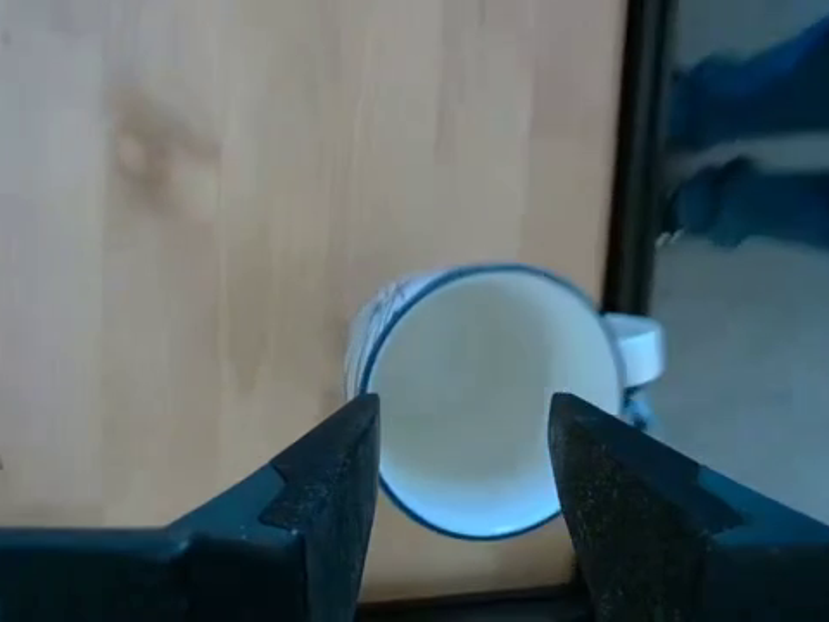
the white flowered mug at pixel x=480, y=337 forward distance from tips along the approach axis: 54 mm
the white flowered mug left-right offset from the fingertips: right by 10 mm
